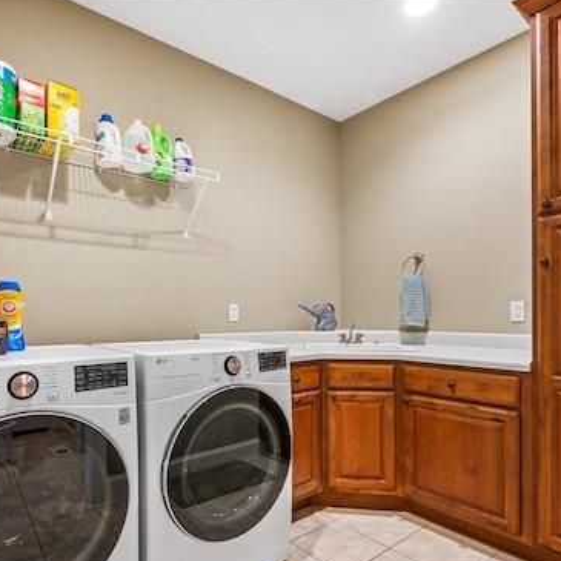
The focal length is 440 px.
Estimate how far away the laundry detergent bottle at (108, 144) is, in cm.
203.5
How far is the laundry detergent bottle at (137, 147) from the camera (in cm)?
214.1
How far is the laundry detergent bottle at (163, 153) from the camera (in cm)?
224.2
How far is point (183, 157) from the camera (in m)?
2.289
